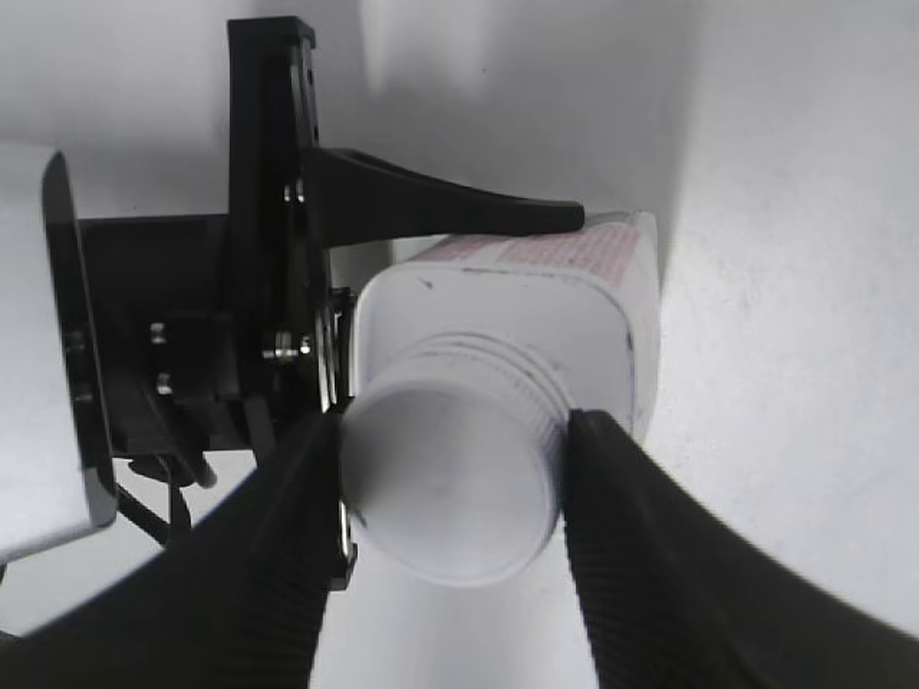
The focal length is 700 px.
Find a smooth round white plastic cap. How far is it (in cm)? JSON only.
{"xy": [448, 490], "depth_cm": 11.8}
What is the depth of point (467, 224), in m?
0.182
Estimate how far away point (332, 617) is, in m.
0.321
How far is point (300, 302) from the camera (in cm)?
18.9
